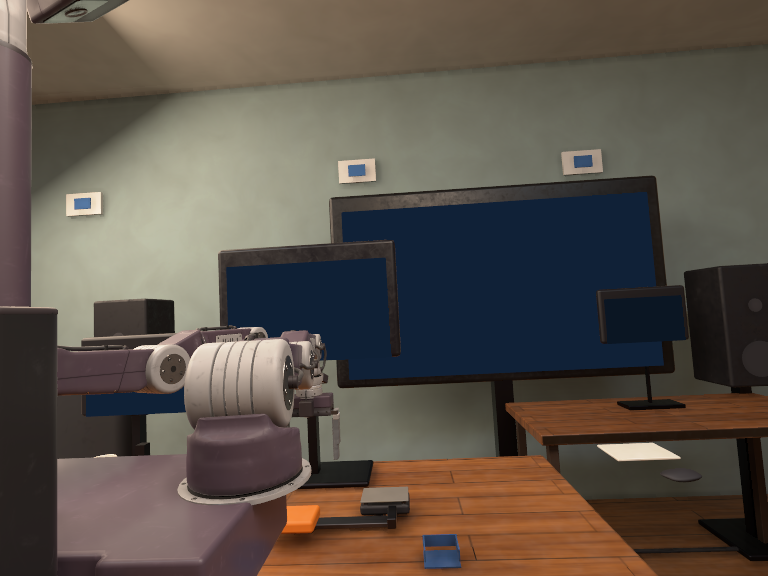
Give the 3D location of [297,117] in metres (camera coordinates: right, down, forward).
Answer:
(-0.624, -1.229, 2.957)

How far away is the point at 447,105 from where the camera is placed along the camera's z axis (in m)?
2.905

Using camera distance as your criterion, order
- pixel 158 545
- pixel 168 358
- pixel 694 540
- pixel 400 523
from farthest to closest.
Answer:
pixel 694 540, pixel 400 523, pixel 168 358, pixel 158 545

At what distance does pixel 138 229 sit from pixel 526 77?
297.5cm

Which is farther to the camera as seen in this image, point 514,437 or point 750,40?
point 750,40

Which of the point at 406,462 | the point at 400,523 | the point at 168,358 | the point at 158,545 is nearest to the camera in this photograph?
the point at 158,545

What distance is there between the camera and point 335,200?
236.3 centimetres

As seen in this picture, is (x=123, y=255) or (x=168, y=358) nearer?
(x=168, y=358)

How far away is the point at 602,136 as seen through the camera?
9.299 feet

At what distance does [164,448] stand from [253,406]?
9.724 feet

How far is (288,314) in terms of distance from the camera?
1398 mm

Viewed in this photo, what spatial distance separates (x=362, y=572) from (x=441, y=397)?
198.1 cm

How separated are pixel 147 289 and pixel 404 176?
200.3 cm

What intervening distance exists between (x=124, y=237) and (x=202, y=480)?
10.202 feet

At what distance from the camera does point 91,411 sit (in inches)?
53.25

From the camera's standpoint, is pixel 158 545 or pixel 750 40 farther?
pixel 750 40

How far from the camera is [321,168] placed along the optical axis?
9.595 feet

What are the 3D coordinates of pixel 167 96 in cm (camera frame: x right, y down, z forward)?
(-159.3, -140.9, 301.9)

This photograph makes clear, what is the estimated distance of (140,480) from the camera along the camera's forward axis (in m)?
0.484

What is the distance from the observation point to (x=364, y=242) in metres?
1.402

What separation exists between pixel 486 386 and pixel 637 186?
1505 millimetres

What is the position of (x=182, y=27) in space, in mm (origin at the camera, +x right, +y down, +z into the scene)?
(-1158, -1497, 2358)

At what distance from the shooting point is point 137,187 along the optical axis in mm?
2988
